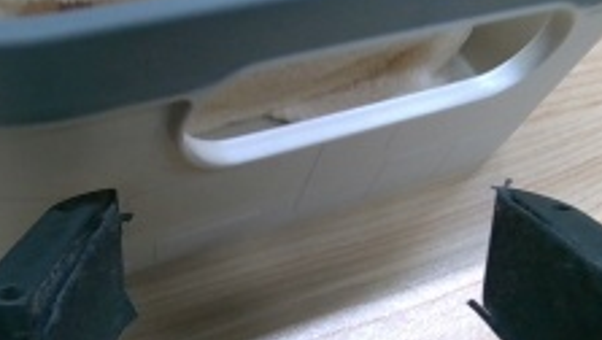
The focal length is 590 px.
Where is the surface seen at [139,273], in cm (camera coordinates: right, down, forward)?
(-4.3, 2.8, 15.1)

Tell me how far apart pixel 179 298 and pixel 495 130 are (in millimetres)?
96

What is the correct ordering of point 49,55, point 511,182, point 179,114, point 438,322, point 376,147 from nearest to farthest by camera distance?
point 49,55, point 179,114, point 376,147, point 438,322, point 511,182

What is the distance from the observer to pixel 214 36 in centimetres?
8.1

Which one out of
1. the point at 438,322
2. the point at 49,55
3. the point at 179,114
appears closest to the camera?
the point at 49,55

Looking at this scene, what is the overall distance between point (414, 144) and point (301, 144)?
3.9 cm

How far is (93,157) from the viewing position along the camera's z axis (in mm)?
97

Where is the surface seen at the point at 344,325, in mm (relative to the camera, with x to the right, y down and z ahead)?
(11, 41, 155)

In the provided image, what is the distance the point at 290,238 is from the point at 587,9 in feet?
0.30

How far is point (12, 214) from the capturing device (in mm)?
87

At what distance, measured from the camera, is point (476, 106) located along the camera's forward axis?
0.14 meters

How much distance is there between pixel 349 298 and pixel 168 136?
0.08 metres

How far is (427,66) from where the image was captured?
0.17 meters

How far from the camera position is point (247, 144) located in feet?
0.38

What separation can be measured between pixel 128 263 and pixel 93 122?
0.06 metres

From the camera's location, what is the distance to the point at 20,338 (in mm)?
63

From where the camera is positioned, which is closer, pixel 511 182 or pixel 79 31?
pixel 79 31

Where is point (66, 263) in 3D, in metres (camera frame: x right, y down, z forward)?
(-0.031, 0.012, 0.074)

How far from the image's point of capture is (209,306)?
0.491 ft

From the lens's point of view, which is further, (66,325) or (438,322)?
(438,322)

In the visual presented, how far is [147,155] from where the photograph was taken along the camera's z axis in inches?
4.04

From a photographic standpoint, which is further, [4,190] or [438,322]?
[438,322]

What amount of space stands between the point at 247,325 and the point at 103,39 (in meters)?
0.10
